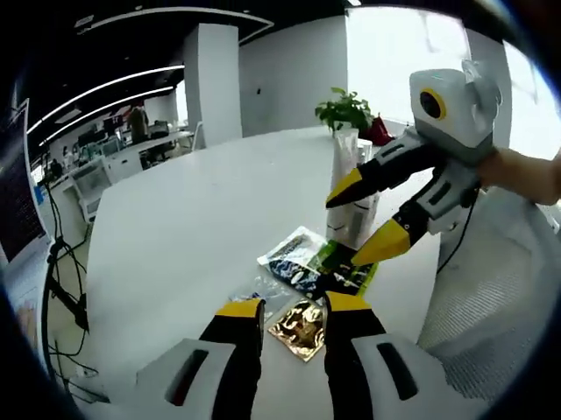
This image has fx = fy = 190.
The camera is separated from the white table at [193, 219] by 38.8 cm.
In camera coordinates, the potted plant at [345, 109] has a depth of 92.9 cm.
From the lens, the point at [337, 173] is about 24.7 cm away.
From the white skincare tube at [354, 222] to the potted plant at [345, 109] it is 92.4 cm.
Looking through the camera, the white skincare tube at [354, 222] is about 27.8 cm away.
The point at [308, 297] is at a depth of 22.5 cm.
From the lens, the point at [301, 218] is about 38.1 cm away.
